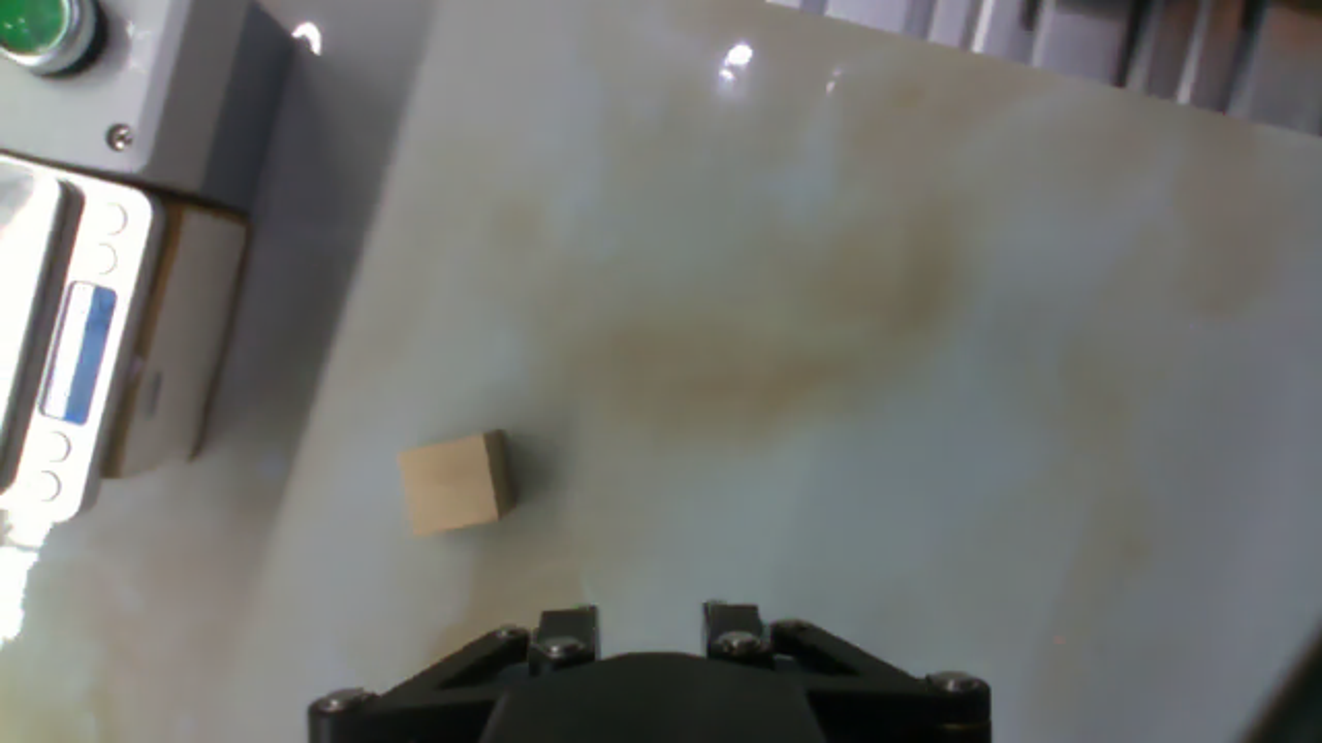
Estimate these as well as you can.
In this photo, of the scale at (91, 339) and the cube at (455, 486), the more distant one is the cube.
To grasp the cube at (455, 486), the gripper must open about 3.6 cm.
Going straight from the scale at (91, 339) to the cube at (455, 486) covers 11.6 cm.
